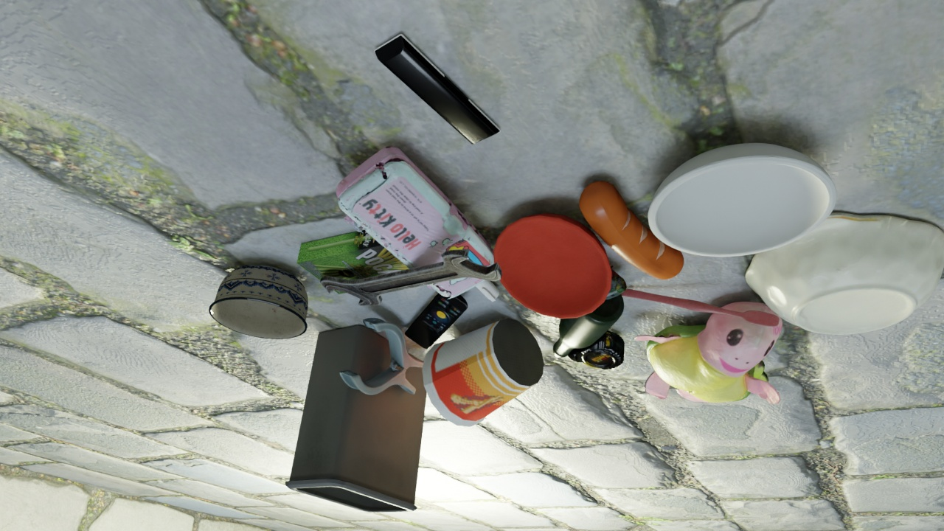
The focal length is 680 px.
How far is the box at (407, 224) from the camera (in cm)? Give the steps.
Edge pixels: (360, 164), (493, 300)
Actual size ≈ 18.4 cm
Apparent size = √((493 − 360)² + (300 − 164)²) = 190 px
Depth = focal length × actual size ÷ apparent size = 680 × 18.4 ÷ 190 = 65.9 cm
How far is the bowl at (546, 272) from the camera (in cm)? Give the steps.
Edge pixels: (496, 262), (609, 262)
Actual size ≈ 11.4 cm
Apparent size = 609 − 496 = 113 px
Depth = focal length × actual size ÷ apparent size = 680 × 11.4 ÷ 113 = 68.6 cm
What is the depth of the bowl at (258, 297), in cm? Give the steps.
Edge pixels: (209, 307), (308, 306)
Actual size ≈ 12.1 cm
Apparent size = √((308 − 209)² + (307 − 306)²) = 99 px
Depth = focal length × actual size ÷ apparent size = 680 × 12.1 ÷ 99 = 83.1 cm
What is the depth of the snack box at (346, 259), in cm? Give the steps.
Edge pixels: (297, 259), (408, 268)
Actual size ≈ 12.5 cm
Apparent size = √((408 − 297)² + (268 − 259)²) = 111 px
Depth = focal length × actual size ÷ apparent size = 680 × 12.5 ÷ 111 = 76.6 cm
